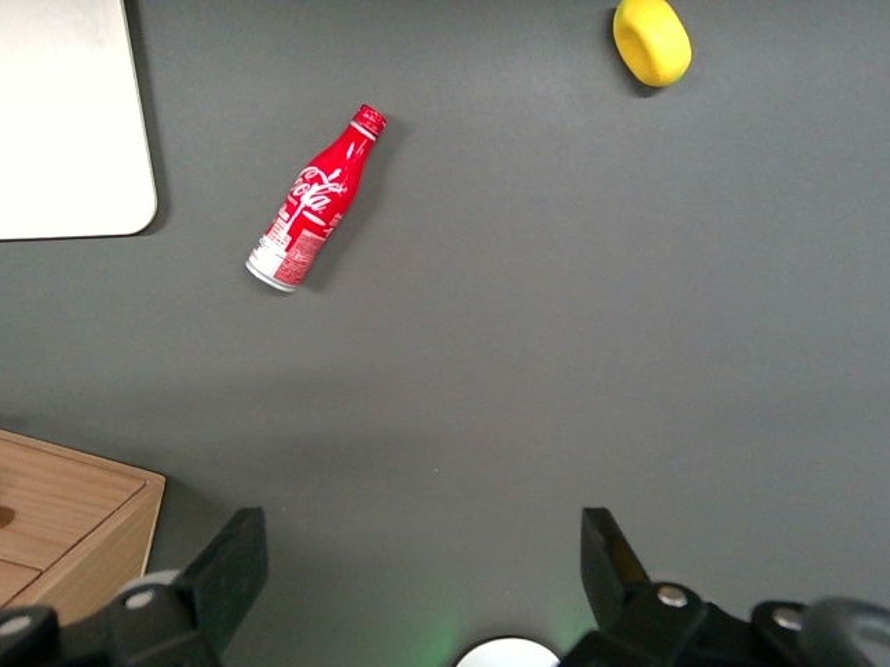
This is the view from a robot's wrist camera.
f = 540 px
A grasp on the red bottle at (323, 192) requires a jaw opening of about five centimetres.
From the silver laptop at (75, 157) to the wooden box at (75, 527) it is thirty-five centimetres.
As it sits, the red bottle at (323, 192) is five centimetres tall.
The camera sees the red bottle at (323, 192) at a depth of forty-eight centimetres.
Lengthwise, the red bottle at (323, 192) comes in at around eighteen centimetres.
